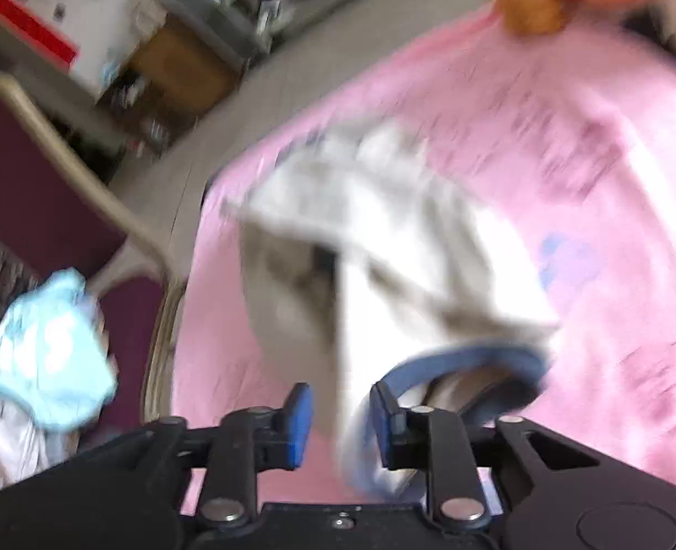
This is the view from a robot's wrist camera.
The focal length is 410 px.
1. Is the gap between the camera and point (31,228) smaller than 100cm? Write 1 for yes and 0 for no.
1
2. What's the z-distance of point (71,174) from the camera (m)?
0.554m
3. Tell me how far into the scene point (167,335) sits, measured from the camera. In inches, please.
23.1in
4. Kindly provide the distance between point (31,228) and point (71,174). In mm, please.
189mm
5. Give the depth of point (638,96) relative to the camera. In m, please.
0.312m
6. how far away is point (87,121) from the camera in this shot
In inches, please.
120.4in
